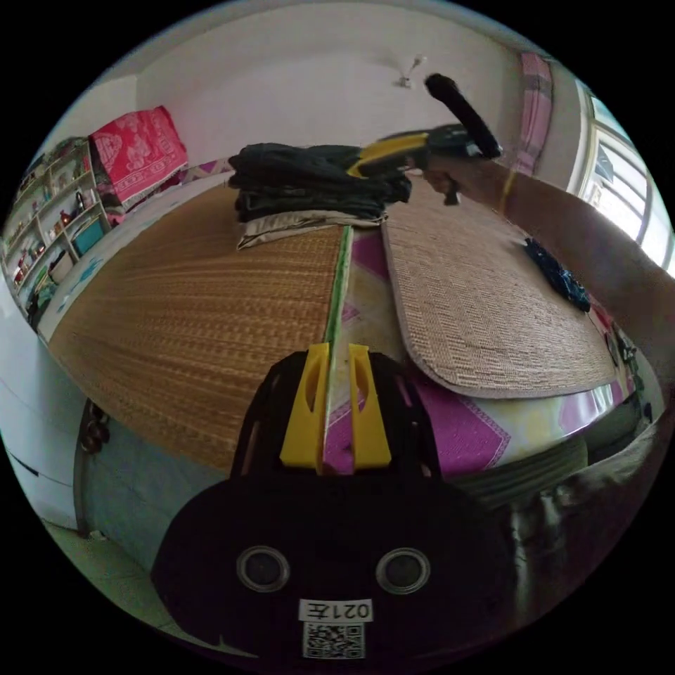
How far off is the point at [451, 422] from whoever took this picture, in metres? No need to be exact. 0.21
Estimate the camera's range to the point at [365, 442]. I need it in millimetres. 67
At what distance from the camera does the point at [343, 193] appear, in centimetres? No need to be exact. 37
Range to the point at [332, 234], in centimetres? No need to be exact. 40
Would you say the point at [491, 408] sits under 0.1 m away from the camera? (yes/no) no
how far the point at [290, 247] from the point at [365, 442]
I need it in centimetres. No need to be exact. 39
